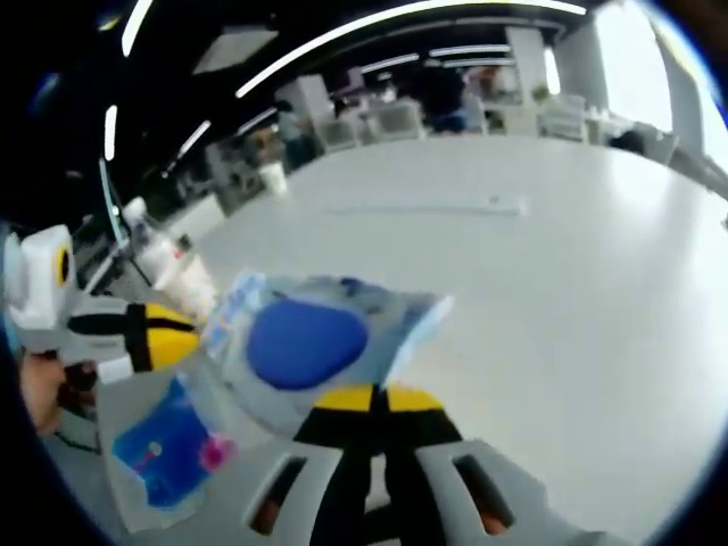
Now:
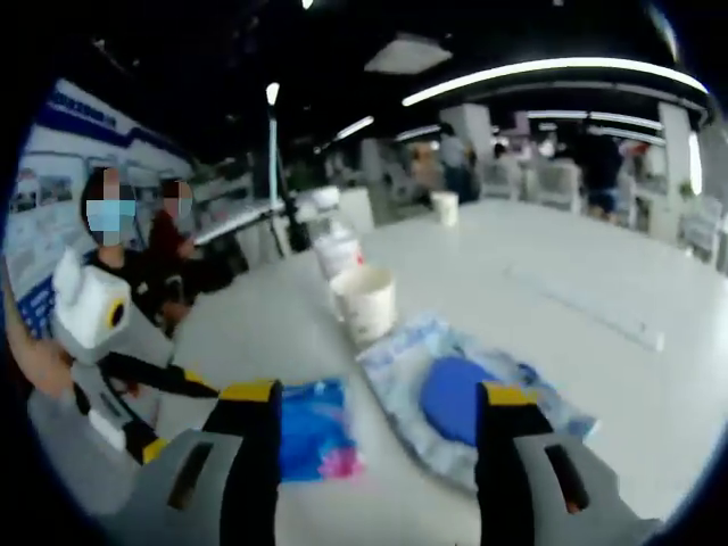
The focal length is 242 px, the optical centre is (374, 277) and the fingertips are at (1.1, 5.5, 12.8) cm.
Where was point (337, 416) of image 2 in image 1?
[189, 409]
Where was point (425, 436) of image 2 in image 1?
[260, 393]
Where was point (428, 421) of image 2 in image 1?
[260, 377]
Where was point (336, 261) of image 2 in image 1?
[157, 265]
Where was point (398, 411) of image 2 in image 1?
[233, 378]
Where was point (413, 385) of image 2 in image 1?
[243, 346]
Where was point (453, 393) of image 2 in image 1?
[276, 338]
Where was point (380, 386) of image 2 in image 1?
[217, 360]
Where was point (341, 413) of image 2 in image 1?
[191, 404]
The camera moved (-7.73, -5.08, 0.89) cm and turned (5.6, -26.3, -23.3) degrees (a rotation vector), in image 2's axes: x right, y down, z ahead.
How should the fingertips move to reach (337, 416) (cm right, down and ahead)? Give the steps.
Same point in image 1: (189, 409)
Lens distortion: too large to triangulate
Estimated depth: about 17.4 cm
Right of the camera: about -3.1 cm
Down from the camera: about 11.5 cm
From the fingertips = (right, down, depth) - fingertips = (-3.1, 11.5, 17.4) - (1.1, 5.5, 12.8) = (-4.2, 6.0, 4.6) cm
Between the fingers? no
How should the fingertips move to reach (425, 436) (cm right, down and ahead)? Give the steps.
Same point in image 1: (260, 393)
Lens distortion: too large to triangulate
Estimated depth: about 15.3 cm
Right of the camera: about 3.9 cm
Down from the camera: about 12.1 cm
From the fingertips = (right, down, depth) - fingertips = (3.9, 12.1, 15.3) - (1.1, 5.5, 12.8) = (2.8, 6.6, 2.5) cm
Between the fingers? no
